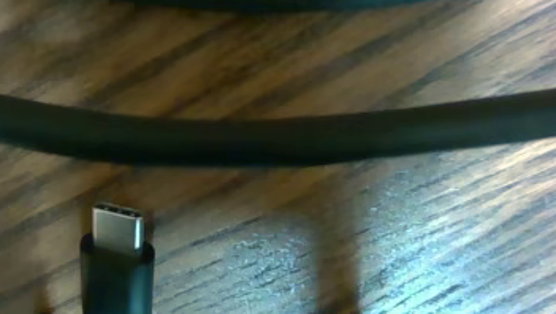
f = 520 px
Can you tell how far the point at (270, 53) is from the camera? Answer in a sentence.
I'd estimate 7.3 centimetres.
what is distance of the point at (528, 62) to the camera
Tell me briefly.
Somewhere near 7.8 centimetres.
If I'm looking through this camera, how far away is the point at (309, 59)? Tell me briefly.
About 7.4 centimetres.
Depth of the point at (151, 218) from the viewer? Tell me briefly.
Depth: 8.3 centimetres.
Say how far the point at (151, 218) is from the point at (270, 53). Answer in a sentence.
My estimate is 3.3 centimetres.
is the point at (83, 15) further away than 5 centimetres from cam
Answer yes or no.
yes
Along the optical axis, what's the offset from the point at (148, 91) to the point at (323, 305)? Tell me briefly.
Approximately 2.1 centimetres.
